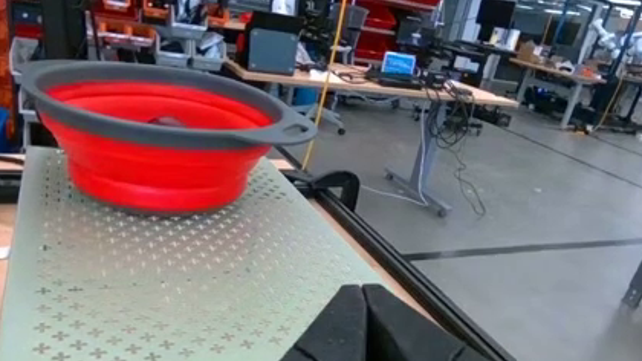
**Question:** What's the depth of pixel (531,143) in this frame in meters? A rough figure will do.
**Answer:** 5.5

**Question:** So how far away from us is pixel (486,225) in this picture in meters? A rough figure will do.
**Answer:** 3.2

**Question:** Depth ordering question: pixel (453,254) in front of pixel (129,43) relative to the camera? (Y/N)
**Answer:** N.

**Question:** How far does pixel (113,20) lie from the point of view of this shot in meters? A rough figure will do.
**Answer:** 2.1

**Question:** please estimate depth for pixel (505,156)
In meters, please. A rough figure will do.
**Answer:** 4.9

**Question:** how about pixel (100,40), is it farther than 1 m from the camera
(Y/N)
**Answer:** Y.

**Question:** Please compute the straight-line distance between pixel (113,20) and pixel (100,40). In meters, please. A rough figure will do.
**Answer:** 0.1

